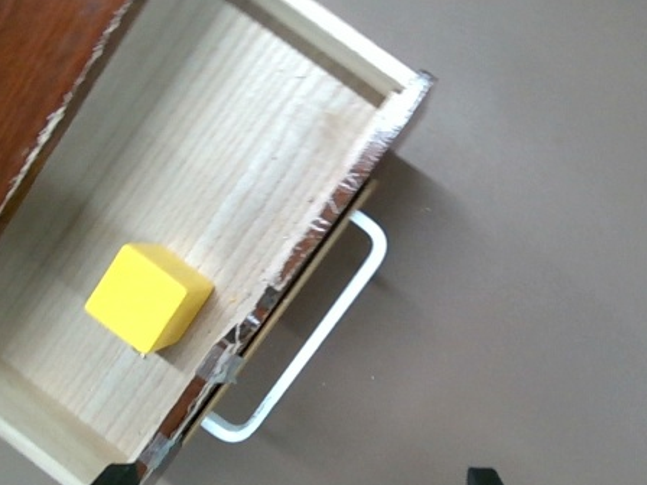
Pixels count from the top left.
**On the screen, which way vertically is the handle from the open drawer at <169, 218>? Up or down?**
Down

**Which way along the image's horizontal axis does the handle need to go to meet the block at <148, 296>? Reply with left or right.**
Left

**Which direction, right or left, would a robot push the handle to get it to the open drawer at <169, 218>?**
Left

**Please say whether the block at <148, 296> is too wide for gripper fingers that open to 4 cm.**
Yes

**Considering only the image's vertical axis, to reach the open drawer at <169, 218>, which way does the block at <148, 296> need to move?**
Up

